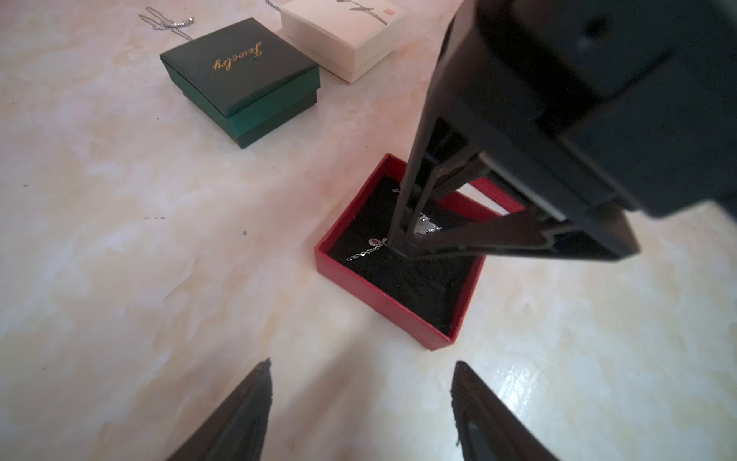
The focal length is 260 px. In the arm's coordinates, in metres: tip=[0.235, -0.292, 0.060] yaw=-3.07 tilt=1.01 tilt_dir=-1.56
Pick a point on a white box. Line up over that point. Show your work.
White box: at (346, 34)
Spot straight below the gripper: (355, 376)
Offset right in the image ≈ -0.013 m
Offset up in the image ≈ 0.246 m
Image right, in the arm's axes = (cos(yaw), sin(yaw)) = (cos(-3.07), sin(-3.07)) = (-0.997, -0.072)
Image up, in the arm's axes = (-sin(yaw), cos(yaw)) = (0.072, -0.997)
Move = offset right · image right + offset up · image up = -0.013 · (-0.997, -0.072) + 0.246 · (0.072, -0.997) = (0.031, -0.244) m
New position = tip + move = (0.235, -0.292) + (0.031, -0.244) = (0.266, -0.536) m
Length of the move = √(0.031² + (-0.244)²) = 0.246 m
Lined up before moving (within 0.02 m)? 0.246 ≥ 0.02, so no
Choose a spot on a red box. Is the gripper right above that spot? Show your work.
Red box: at (374, 293)
Spot straight below the gripper: (355, 376)
Offset right in the image ≈ 0.007 m
Offset up in the image ≈ 0.035 m
Image right, in the arm's axes = (cos(yaw), sin(yaw)) = (cos(-3.07), sin(-3.07)) = (-0.997, -0.072)
Image up, in the arm's axes = (-sin(yaw), cos(yaw)) = (0.072, -0.997)
Move = offset right · image right + offset up · image up = 0.007 · (-0.997, -0.072) + 0.035 · (0.072, -0.997) = (-0.004, -0.035) m
New position = tip + move = (0.235, -0.292) + (-0.004, -0.035) = (0.231, -0.327) m
Length of the move = √((-0.004)² + (-0.035)²) = 0.035 m
Lined up (within 0.02 m)? 0.035 ≥ 0.02, so no
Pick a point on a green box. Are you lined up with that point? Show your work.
Green box: at (247, 77)
Spot straight below the gripper: (355, 376)
Offset right in the image ≈ -0.084 m
Offset up in the image ≈ 0.176 m
Image right, in the arm's axes = (cos(yaw), sin(yaw)) = (cos(-3.07), sin(-3.07)) = (-0.997, -0.072)
Image up, in the arm's axes = (-sin(yaw), cos(yaw)) = (0.072, -0.997)
Move = offset right · image right + offset up · image up = -0.084 · (-0.997, -0.072) + 0.176 · (0.072, -0.997) = (0.096, -0.169) m
New position = tip + move = (0.235, -0.292) + (0.096, -0.169) = (0.331, -0.461) m
Length of the move = √(0.096² + (-0.169)²) = 0.194 m
Lined up (within 0.02 m)? 0.194 ≥ 0.02, so no
